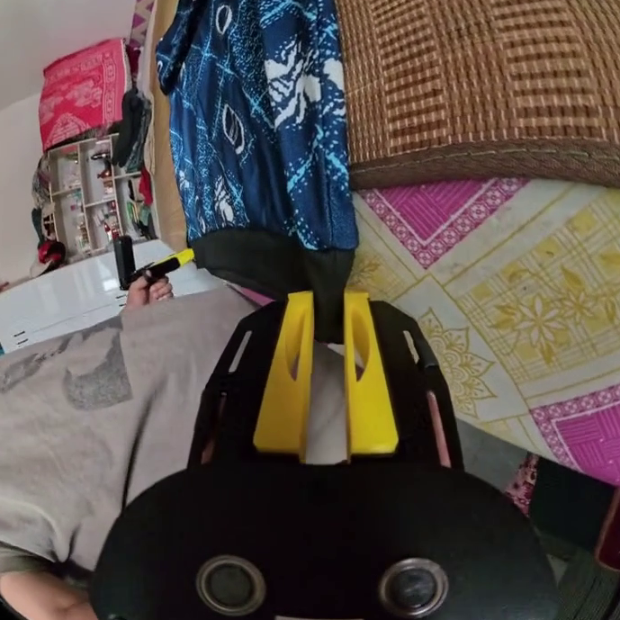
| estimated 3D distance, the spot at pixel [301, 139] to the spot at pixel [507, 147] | 0.100 m |
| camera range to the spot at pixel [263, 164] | 0.175 m |
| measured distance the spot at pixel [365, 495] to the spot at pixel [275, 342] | 0.059 m |
